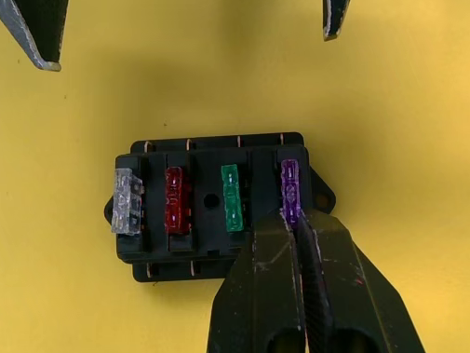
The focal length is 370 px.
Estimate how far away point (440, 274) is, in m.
0.121
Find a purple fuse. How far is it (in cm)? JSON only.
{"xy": [288, 185], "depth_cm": 10.4}
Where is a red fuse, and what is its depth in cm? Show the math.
Position in the image: (177, 200)
Opposite edges: (178, 167), (178, 234)
Apparent size = 234 - 167 = 67 px
Real size: about 2.0 cm
Depth = focal length * real size / apparent size = 370 * 2.0 / 67 = 11.0 cm
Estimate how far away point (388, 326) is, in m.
0.061
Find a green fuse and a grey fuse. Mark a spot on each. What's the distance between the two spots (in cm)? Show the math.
Green fuse: pixel (231, 197), depth: about 11.1 cm
Grey fuse: pixel (126, 201), depth: about 10.8 cm
Difference across the image: about 3.1 cm
Depth difference = 11.1 - 10.8 = 0.3 cm
Total distance = sqrt(difference across the image^2 + depth difference^2) = sqrt(3.1^2 + 0.3^2) = 3.1 cm
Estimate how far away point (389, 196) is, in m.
0.128
